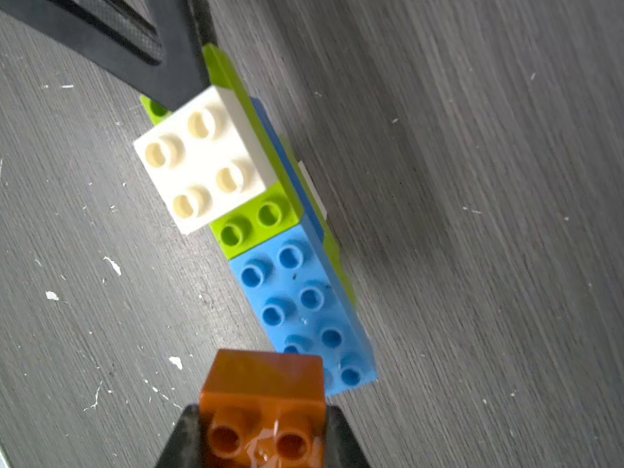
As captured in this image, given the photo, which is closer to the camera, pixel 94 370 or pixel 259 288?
pixel 259 288

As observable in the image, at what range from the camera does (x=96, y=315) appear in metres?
0.23

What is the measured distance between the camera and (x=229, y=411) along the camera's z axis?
0.275 ft

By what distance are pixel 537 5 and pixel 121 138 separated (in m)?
0.23

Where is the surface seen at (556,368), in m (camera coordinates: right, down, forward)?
(0.126, 0.065, 0.195)

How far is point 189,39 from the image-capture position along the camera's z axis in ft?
0.31

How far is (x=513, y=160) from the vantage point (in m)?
0.18

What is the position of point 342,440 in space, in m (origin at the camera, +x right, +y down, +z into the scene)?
(0.006, 0.042, 0.078)

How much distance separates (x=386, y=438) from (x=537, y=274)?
121mm

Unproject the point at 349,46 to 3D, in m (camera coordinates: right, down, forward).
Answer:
(0.018, -0.091, 0.181)

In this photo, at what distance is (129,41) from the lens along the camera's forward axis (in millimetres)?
96

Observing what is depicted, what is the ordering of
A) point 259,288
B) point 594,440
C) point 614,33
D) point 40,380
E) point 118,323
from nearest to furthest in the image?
point 259,288 → point 614,33 → point 594,440 → point 118,323 → point 40,380

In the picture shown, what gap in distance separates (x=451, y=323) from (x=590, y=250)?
0.239 ft

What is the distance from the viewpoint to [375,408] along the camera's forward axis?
214mm

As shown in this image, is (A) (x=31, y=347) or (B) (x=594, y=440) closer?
(B) (x=594, y=440)

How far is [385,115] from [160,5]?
4.88 inches

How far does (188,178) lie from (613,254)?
201mm

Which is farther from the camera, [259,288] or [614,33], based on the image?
[614,33]

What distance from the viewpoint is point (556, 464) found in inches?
8.04

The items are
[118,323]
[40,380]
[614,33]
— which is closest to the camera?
[614,33]

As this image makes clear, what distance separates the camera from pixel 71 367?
9.67 inches

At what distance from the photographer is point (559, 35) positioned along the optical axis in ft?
0.55
